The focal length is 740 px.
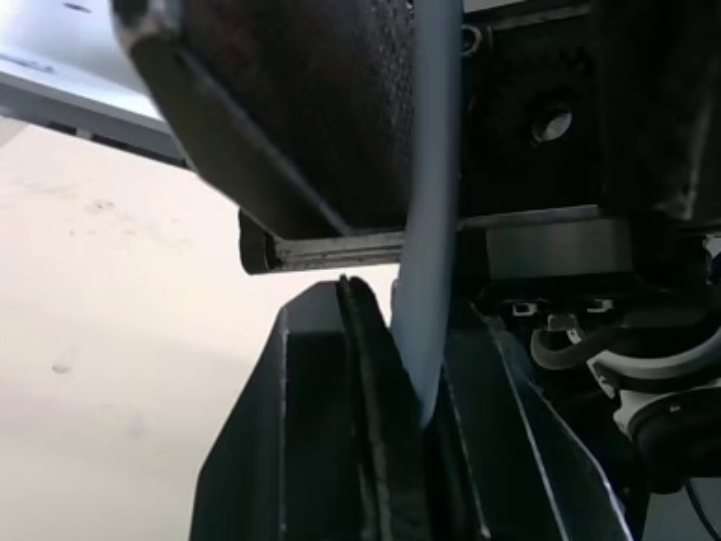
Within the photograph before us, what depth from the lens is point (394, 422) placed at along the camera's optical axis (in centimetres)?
6.3

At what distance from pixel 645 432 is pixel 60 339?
30.8cm

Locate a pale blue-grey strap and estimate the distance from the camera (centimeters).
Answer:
(430, 108), 6.5 centimeters

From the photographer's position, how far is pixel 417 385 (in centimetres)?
6.7

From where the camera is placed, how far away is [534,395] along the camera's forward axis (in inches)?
2.74

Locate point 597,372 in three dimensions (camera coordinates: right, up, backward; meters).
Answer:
(0.108, -0.047, -0.344)

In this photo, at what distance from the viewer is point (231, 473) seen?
0.208 ft

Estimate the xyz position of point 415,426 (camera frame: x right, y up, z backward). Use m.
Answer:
(0.004, -0.013, -0.063)

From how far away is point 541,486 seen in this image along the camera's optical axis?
2.44 inches

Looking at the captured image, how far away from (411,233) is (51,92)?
2.965 feet

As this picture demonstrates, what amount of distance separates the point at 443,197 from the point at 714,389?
296 millimetres

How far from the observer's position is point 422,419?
0.066 meters

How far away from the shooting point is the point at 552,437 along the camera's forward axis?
66 mm

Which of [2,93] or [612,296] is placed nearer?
[612,296]

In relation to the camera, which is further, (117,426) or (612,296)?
(117,426)

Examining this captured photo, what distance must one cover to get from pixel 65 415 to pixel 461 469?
0.335m

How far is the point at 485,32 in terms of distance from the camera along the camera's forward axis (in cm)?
10.6

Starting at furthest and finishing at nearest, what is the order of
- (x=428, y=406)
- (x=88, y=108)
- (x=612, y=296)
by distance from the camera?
(x=88, y=108) → (x=612, y=296) → (x=428, y=406)
